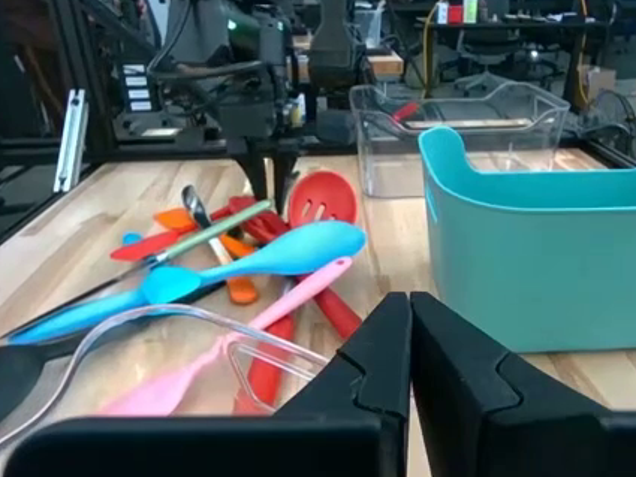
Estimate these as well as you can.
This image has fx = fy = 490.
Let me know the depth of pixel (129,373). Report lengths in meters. 0.342
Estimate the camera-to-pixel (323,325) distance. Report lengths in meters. 0.374
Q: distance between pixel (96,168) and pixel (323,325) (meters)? 0.518
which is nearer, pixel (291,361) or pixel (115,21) pixel (291,361)
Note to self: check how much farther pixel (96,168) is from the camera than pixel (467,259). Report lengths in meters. 0.444
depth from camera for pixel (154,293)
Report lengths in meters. 0.370
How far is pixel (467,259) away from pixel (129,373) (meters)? 0.236
